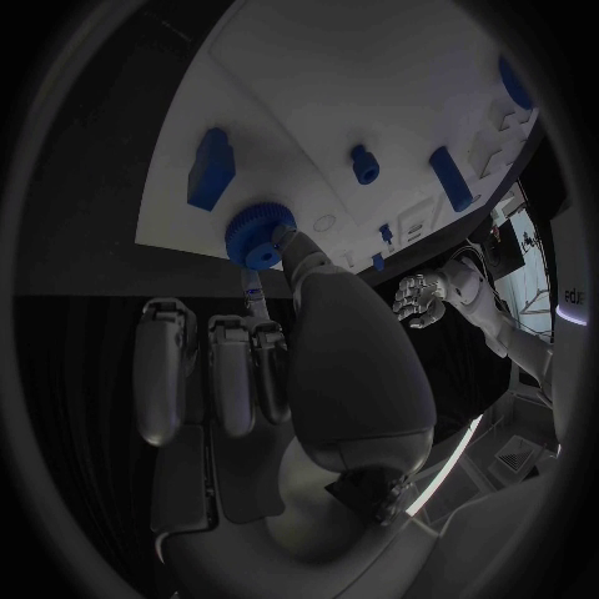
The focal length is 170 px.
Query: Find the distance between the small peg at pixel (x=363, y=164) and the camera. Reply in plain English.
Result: The camera sees the small peg at pixel (x=363, y=164) at a depth of 7 centimeters.
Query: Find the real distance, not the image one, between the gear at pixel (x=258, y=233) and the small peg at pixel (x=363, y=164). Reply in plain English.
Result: A string stretched from the gear at pixel (x=258, y=233) to the small peg at pixel (x=363, y=164) would measure 8 centimeters.
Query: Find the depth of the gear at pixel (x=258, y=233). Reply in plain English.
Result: The estimated depth of the gear at pixel (x=258, y=233) from the camera is 12 centimeters.
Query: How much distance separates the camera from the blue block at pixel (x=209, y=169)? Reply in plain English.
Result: The camera sees the blue block at pixel (x=209, y=169) at a depth of 5 centimeters.
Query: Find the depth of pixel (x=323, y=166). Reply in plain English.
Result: The distance from the camera to pixel (x=323, y=166) comes out to 9 centimeters.
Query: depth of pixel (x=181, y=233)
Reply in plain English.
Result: The depth of pixel (x=181, y=233) is 11 centimeters.
